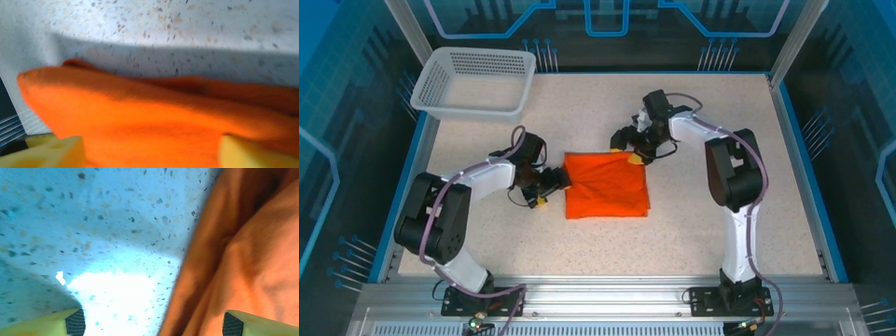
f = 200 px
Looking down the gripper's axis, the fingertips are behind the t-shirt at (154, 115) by 2 centimetres.
